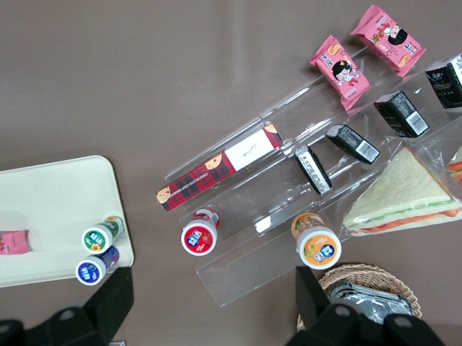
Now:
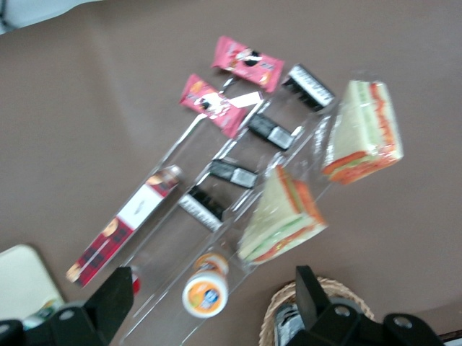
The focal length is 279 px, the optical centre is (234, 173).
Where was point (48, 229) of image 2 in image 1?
[129, 148]
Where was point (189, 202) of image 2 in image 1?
[306, 159]
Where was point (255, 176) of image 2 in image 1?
[378, 153]
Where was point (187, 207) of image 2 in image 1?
[304, 163]
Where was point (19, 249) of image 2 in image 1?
[95, 159]
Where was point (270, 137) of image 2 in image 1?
[407, 119]
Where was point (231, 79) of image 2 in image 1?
[359, 52]
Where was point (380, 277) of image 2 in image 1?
[429, 282]
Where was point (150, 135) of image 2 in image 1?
[260, 84]
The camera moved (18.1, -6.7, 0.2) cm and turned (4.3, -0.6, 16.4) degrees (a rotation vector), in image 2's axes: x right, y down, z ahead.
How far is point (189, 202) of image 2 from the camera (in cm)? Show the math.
Match in image 1: (306, 159)
Lens distortion: small
With the camera's turn undone = (306, 159) rotated by (-4.3, 0.6, -16.4) degrees = (305, 160)
Parallax in x = 305 - 189 = 116 px
Pixels from centre = 305 - 234 = 71 px
Depth = (focal length * move right - pixels from centre * move ahead) / parallax = (279 * 18.1 - 71 * 0.2) / 116 = (5049.9 - 14.2) / 116 = 5035.7 / 116 = 43.4 cm
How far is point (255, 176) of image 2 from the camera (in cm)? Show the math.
Match in image 1: (378, 153)
Lens distortion: small
With the camera's turn undone = (378, 153) rotated by (-4.3, 0.6, -16.4) degrees = (372, 134)
Parallax in x = 372 - 255 = 117 px
Pixels from centre = 372 - 234 = 138 px
Depth = (focal length * move right - pixels from centre * move ahead) / parallax = (279 * 18.1 - 138 * 0.2) / 117 = (5049.9 - 27.6) / 117 = 5022.3 / 117 = 42.9 cm
